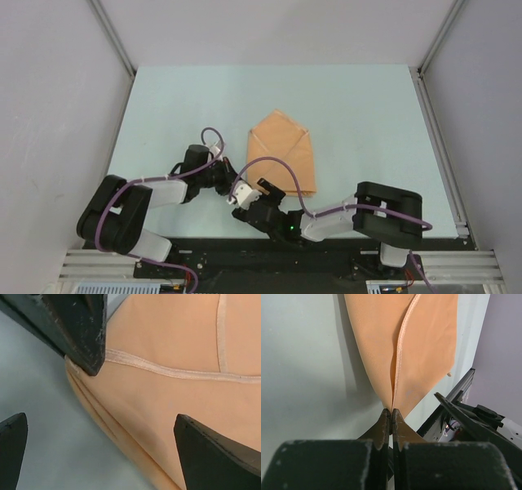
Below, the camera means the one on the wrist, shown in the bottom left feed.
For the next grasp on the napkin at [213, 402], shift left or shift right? right
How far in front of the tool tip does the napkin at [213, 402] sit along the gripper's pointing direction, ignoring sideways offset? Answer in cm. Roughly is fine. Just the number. 6
